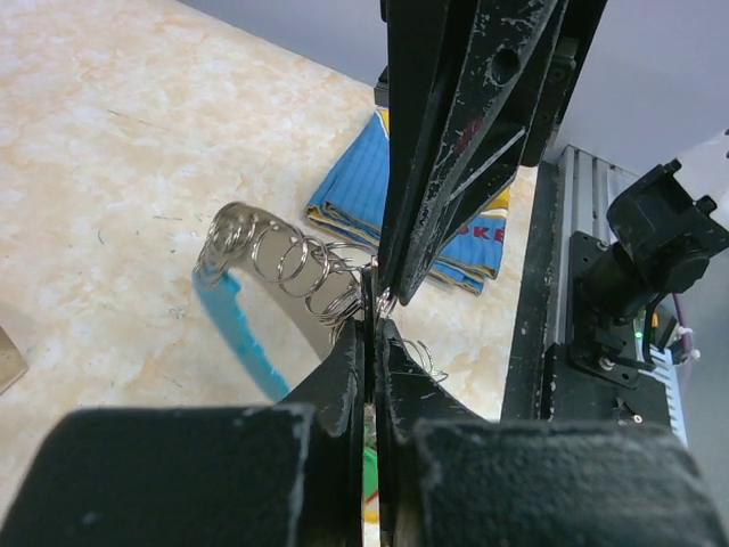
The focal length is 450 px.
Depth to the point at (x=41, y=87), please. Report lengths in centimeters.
45.7 centimeters or so.
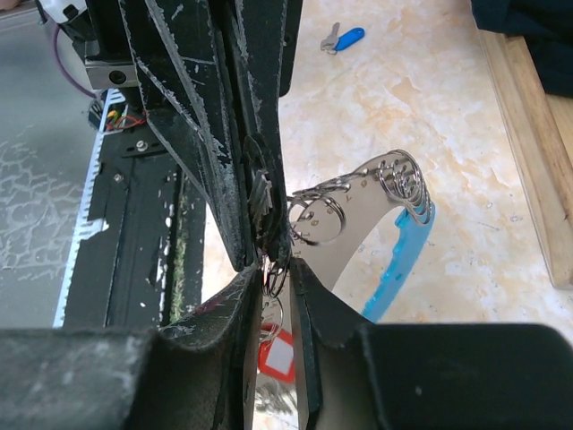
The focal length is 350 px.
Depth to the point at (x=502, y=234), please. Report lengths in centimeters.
32.0 centimeters or so.
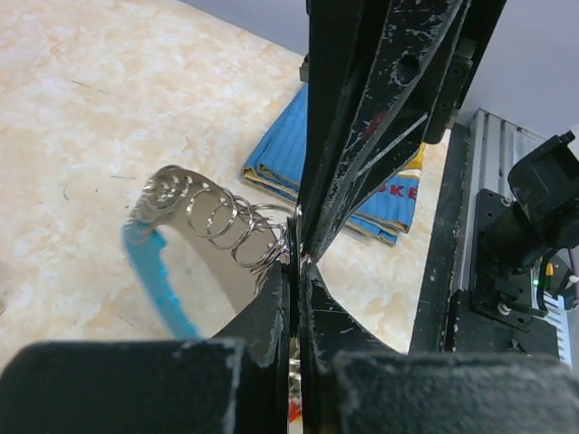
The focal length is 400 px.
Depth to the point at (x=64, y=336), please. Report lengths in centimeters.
30.5 centimeters or so.
